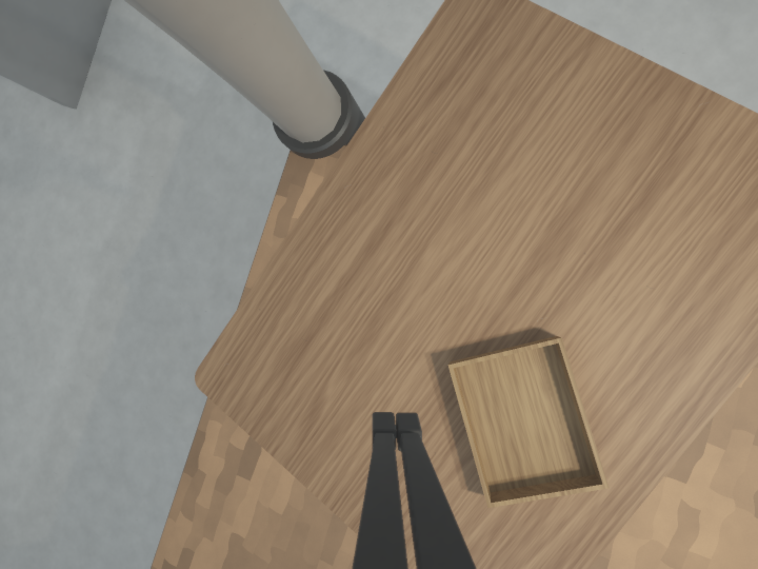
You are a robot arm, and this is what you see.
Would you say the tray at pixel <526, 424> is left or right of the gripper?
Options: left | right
right
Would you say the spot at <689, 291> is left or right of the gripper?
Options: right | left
right
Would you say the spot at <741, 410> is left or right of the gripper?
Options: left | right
right
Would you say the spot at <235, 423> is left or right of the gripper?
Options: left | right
left
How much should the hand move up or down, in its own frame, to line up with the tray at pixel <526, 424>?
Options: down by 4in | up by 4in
down by 4in
